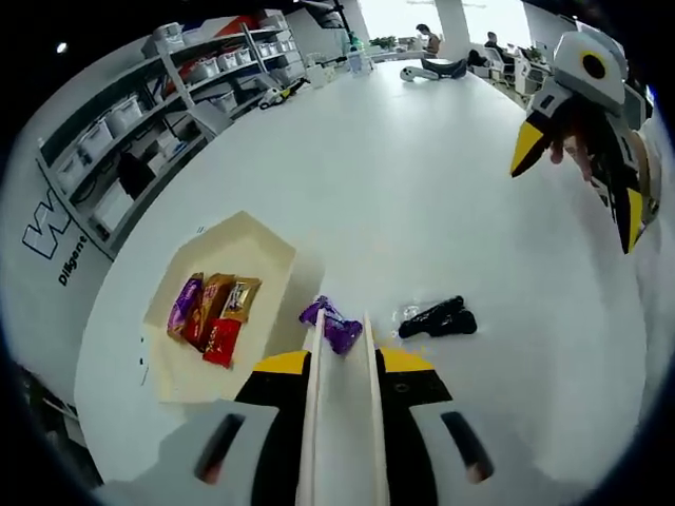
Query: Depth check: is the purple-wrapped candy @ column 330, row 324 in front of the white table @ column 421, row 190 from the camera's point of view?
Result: yes
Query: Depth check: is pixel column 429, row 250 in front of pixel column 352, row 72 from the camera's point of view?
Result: yes
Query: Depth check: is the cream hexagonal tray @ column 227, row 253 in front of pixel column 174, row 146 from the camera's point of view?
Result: yes
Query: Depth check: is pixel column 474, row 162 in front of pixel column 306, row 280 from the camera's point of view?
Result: no
